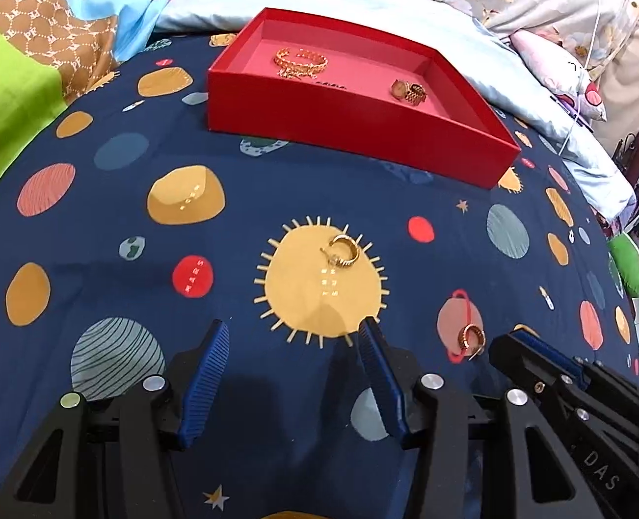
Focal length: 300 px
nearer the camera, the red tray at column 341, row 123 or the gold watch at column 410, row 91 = The red tray.
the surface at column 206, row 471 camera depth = 9.2 centimeters.
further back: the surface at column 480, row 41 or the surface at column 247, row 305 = The surface at column 480, row 41.
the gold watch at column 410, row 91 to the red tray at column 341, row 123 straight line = 14.9 centimeters.
